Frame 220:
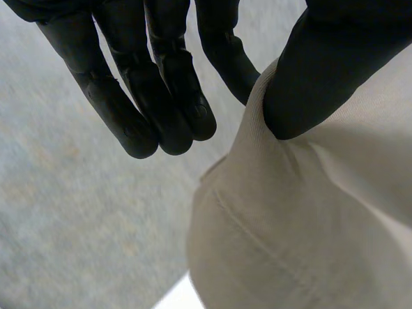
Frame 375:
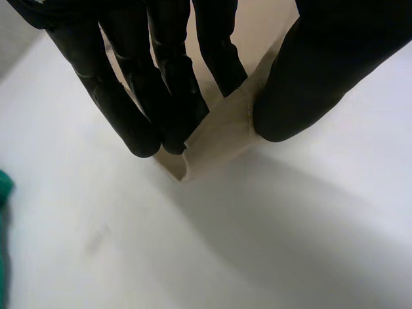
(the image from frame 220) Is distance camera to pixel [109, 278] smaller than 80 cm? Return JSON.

{"estimate": true}

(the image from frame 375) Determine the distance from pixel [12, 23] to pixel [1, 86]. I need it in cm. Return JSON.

{"estimate_cm": 13.9}

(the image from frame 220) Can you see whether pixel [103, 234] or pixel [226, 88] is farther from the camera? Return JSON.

{"estimate": "pixel [226, 88]"}

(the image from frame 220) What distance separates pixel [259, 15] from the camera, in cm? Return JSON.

{"estimate_cm": 75.8}

